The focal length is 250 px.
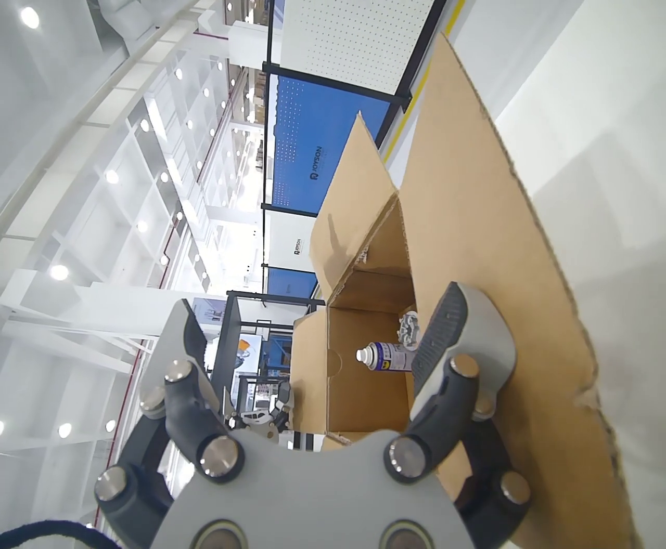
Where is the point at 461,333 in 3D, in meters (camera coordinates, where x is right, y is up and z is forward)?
(0.043, -0.018, 0.078)

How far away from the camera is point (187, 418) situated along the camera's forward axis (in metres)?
0.067

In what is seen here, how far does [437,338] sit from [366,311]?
0.420m

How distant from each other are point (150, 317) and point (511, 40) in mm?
3852

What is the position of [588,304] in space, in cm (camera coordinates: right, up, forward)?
(22.9, -2.4, 20.1)

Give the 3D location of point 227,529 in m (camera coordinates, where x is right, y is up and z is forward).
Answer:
(-0.018, -0.049, 0.047)

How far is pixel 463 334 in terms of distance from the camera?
0.255 feet

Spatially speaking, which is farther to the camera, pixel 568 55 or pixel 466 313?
pixel 568 55

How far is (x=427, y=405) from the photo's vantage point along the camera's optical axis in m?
0.071

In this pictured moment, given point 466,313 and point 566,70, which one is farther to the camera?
point 566,70

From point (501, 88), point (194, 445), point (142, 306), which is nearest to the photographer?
point (194, 445)

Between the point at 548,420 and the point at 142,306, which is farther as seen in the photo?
the point at 142,306

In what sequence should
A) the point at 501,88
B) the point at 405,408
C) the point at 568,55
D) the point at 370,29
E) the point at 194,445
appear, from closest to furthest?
the point at 194,445
the point at 568,55
the point at 405,408
the point at 501,88
the point at 370,29

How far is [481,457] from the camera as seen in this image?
72 mm

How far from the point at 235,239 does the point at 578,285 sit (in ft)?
19.842

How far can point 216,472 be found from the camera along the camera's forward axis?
0.052 meters

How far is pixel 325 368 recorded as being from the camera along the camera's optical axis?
0.445 metres

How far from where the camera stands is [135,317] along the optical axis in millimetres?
2949

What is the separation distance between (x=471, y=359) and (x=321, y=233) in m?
0.403

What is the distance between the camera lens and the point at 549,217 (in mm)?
241

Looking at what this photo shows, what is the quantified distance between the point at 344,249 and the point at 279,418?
32.3 centimetres

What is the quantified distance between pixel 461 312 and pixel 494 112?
1445 millimetres

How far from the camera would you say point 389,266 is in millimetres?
356
